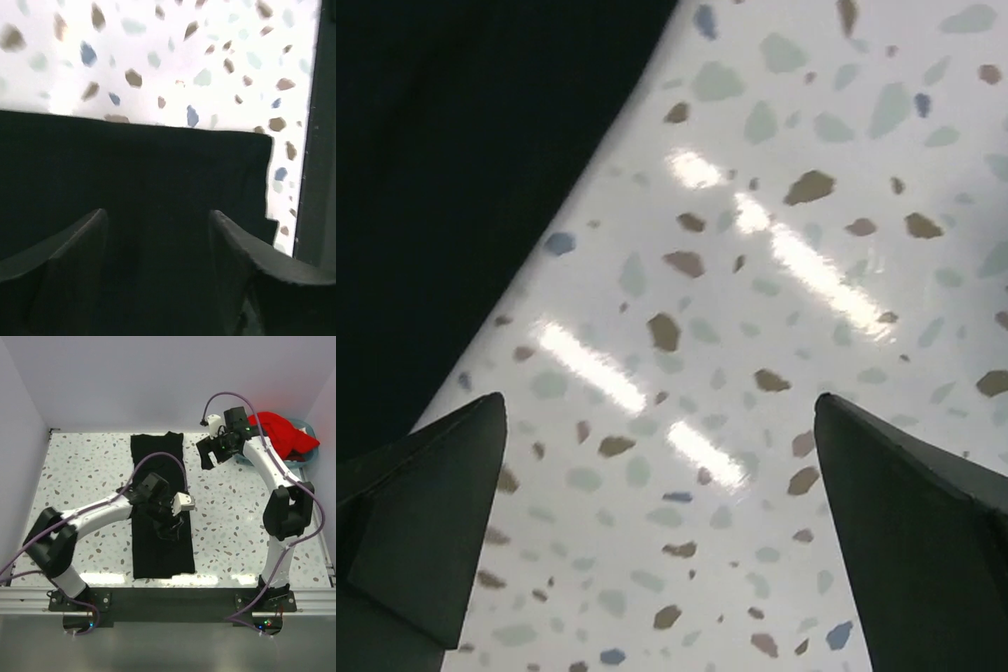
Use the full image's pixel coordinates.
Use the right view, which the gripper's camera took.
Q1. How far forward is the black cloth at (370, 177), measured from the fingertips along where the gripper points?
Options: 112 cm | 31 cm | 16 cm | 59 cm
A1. 16 cm

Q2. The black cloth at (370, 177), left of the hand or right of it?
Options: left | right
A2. left

